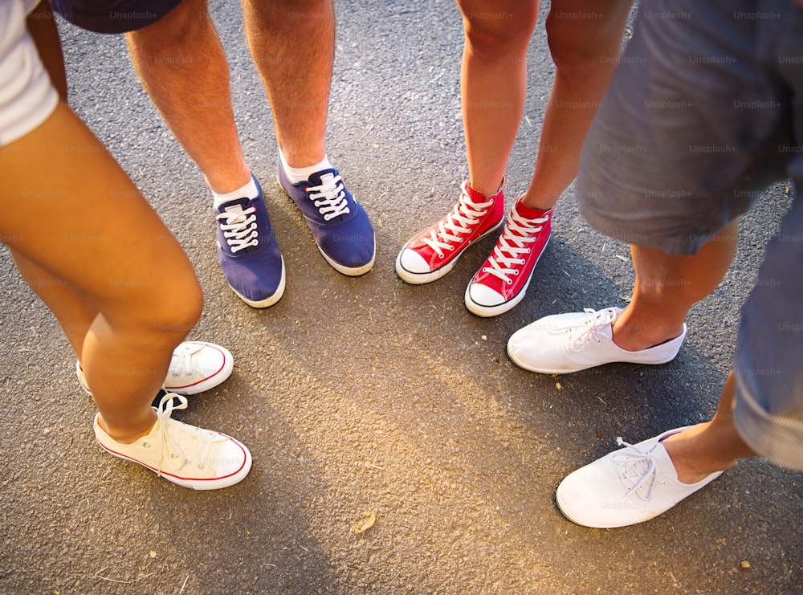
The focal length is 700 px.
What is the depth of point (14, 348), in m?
1.160
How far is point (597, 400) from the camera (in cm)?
112.3
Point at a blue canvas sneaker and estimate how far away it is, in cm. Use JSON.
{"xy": [250, 250], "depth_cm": 118.7}
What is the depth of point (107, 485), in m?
1.046
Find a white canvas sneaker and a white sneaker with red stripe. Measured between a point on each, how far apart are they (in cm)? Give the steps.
White canvas sneaker: at (580, 343), depth ≈ 110.8 cm
White sneaker with red stripe: at (183, 450), depth ≈ 101.0 cm
Gap across the image ≈ 61.9 cm
Depth gap = 110.8 − 101.0 = 9.8 cm
Straight-line distance = √(gap across the image² + depth gap²) = √(61.9² + 9.8²) = 62.7 cm
